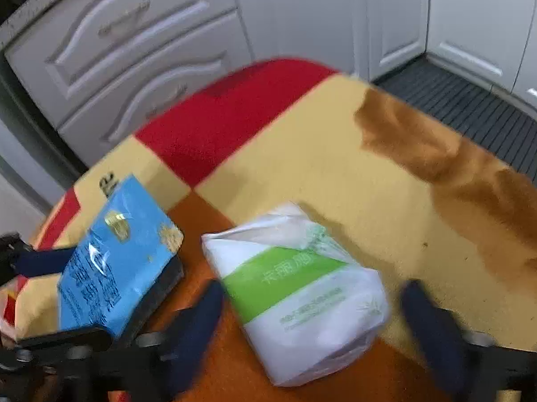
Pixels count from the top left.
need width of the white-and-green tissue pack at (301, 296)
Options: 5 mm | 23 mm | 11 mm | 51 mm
51 mm
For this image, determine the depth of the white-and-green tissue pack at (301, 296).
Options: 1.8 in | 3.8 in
3.8 in
